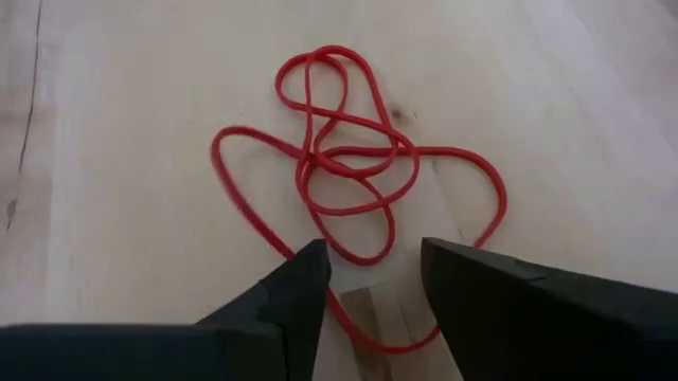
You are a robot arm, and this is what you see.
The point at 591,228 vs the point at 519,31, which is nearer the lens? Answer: the point at 591,228
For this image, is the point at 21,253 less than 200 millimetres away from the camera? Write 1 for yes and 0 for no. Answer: 1
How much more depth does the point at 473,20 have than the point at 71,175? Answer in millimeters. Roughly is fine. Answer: 22 millimetres
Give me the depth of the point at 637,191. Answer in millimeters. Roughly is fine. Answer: 111 millimetres
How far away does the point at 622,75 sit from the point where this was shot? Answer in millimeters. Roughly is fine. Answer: 127 millimetres
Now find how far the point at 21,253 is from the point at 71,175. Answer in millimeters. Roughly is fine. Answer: 28 millimetres
